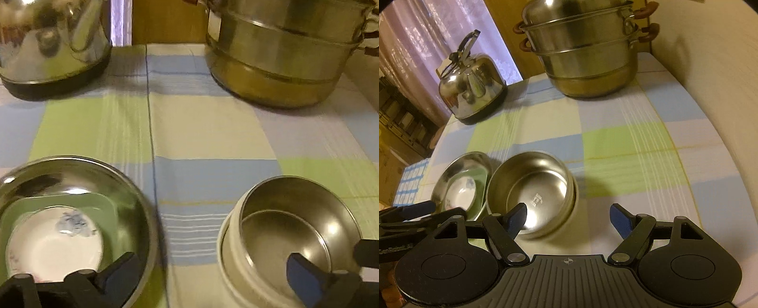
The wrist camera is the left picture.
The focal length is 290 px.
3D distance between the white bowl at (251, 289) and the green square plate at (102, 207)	18.8 cm
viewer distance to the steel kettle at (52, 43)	39.5 cm
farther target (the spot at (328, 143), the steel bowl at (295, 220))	the spot at (328, 143)
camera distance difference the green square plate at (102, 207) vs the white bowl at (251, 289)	12.2 cm
